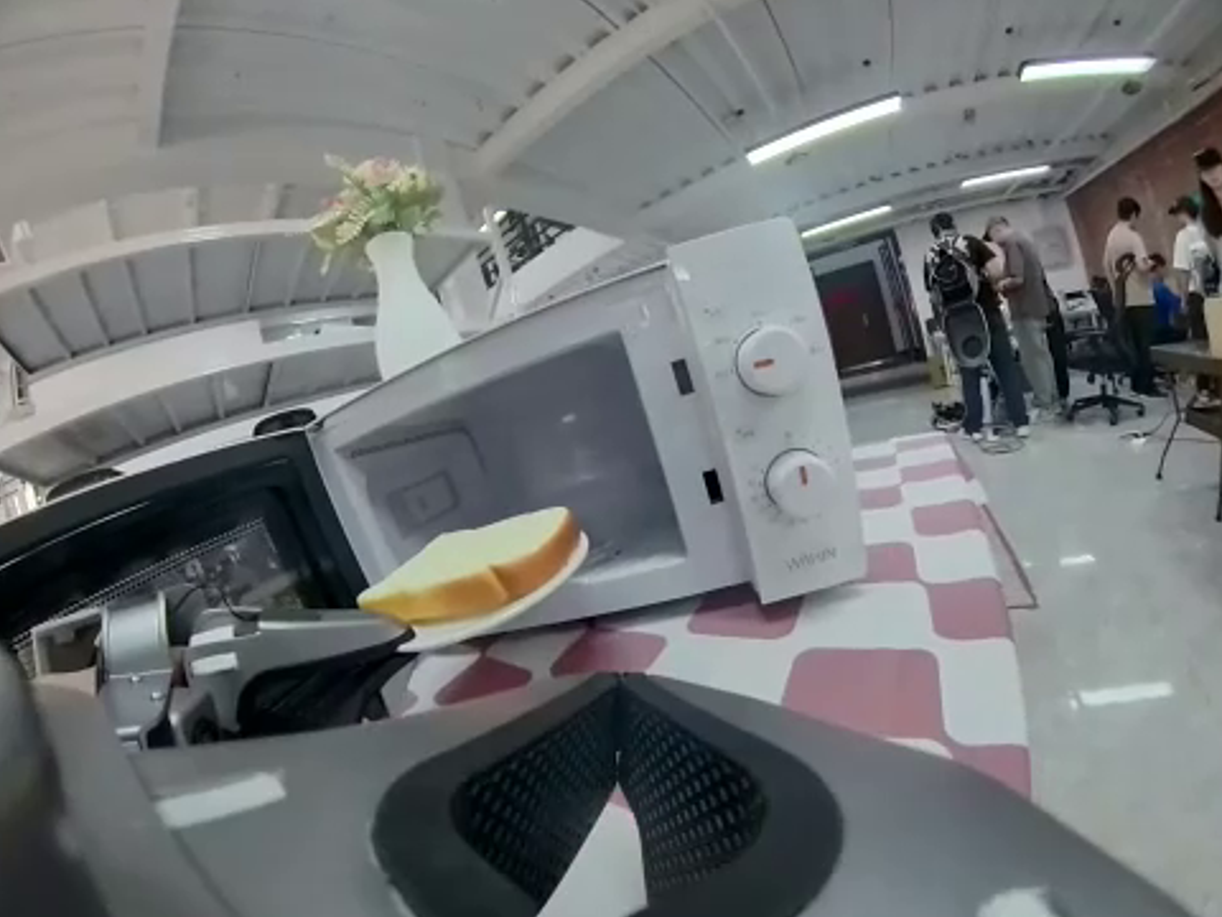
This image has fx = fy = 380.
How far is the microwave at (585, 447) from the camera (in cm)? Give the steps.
Physical size ~ 23.5 cm
Edge pixels: (546, 306), (630, 610)
Size in pixels = sqrt((630 - 546)**2 + (610 - 306)**2) = 315 px
Depth = focal length * physical size / size in pixels = 380 * 23.5 / 315 = 28.3 cm
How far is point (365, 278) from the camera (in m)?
1.389
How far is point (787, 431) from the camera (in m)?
0.219
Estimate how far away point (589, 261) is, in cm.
402.1
